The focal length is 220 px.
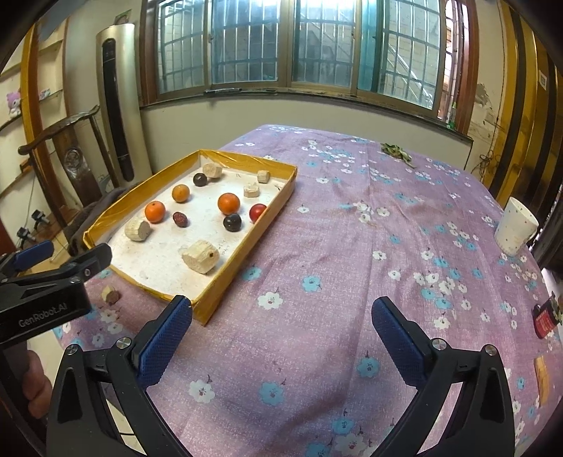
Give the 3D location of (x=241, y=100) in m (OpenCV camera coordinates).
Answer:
(-0.266, -0.949, 1.302)

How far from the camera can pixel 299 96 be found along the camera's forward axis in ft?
3.940

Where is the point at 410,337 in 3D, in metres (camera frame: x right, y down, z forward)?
(0.053, 0.042, 0.068)

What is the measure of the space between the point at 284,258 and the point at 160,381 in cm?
19.7

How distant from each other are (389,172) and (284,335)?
0.488 meters

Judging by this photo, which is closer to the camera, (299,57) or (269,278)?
(269,278)

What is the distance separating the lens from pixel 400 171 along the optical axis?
51.3 cm

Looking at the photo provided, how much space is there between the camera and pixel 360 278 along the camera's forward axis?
0.802 ft

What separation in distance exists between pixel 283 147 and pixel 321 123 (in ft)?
2.945

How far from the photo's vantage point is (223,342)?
179 mm

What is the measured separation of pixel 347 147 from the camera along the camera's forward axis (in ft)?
2.044

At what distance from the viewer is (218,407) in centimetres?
12.9

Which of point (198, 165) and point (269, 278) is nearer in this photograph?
point (269, 278)

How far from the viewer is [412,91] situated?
107.1cm

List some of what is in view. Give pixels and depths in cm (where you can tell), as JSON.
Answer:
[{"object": "shallow yellow-rimmed tray", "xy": [253, 236], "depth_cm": 25.5}, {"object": "white cup", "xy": [516, 225]}]

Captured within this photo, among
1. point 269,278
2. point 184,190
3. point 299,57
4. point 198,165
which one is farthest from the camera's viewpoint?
point 299,57

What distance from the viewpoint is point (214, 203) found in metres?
0.349

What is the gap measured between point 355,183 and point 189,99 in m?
1.602
